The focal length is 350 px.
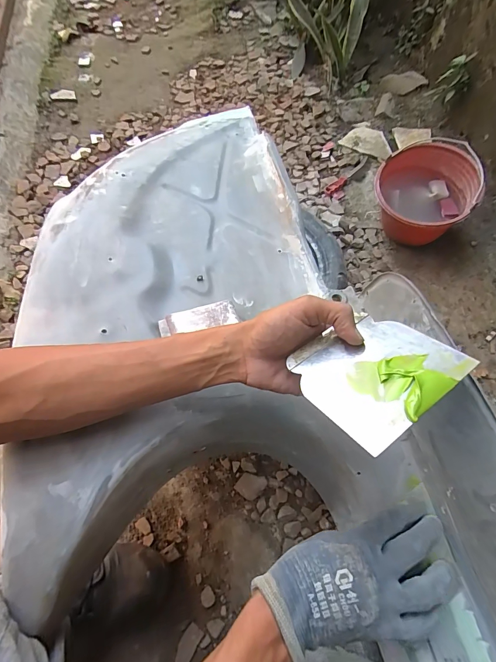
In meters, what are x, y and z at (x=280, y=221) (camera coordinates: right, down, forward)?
(0.051, -0.169, 0.541)

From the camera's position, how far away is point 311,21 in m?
1.196

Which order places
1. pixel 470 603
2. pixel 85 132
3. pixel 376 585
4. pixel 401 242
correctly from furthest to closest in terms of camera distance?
pixel 85 132
pixel 401 242
pixel 470 603
pixel 376 585

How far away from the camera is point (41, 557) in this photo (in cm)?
34.3

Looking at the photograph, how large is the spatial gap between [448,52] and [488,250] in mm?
653

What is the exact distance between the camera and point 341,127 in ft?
3.773

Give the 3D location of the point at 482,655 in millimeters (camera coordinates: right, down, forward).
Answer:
(214, 296, 314)

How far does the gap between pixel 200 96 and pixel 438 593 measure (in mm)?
1437

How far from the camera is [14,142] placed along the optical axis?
1.064 metres

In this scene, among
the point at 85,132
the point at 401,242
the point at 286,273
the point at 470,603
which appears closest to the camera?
the point at 470,603

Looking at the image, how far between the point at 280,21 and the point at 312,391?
1726mm

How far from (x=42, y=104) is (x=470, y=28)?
1306 millimetres

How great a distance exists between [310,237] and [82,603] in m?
0.807

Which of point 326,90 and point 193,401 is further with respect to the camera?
point 326,90

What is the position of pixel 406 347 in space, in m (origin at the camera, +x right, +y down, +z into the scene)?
(0.139, 0.014, 0.301)

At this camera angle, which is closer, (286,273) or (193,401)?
(193,401)

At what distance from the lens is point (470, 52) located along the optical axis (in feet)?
3.072

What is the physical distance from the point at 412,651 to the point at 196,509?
1.464 ft

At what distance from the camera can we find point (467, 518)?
31.9 cm

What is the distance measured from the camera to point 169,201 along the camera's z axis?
558 millimetres

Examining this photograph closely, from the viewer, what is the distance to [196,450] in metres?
0.460

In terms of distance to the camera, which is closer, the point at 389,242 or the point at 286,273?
the point at 286,273

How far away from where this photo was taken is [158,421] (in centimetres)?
38.1
